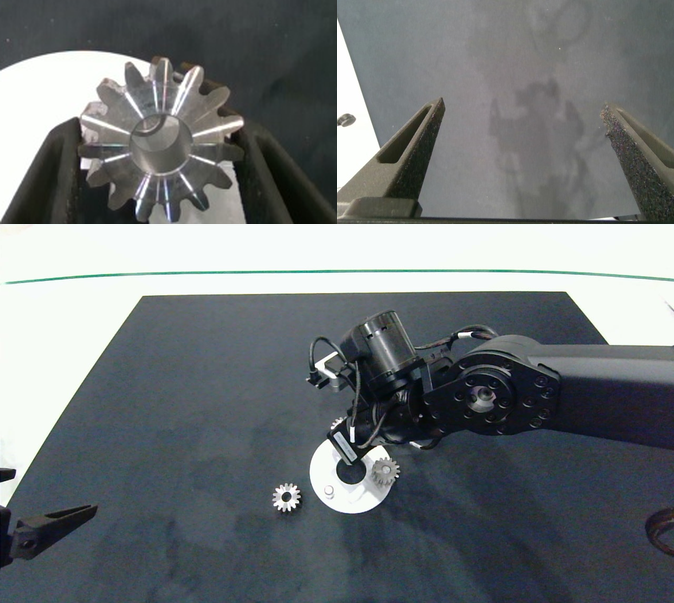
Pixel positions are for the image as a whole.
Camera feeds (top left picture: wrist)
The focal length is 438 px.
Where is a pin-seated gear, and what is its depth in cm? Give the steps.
Position in the image: (160, 152)
Endpoints: (161, 59), (161, 205)
Apparent size = 205 - 59 = 146 px
True size ≈ 3.6 cm
Depth = focal length × true size / apparent size = 438 × 3.6 / 146 = 10.8 cm
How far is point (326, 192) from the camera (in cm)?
16.7
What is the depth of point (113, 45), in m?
0.162
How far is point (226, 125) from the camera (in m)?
0.107
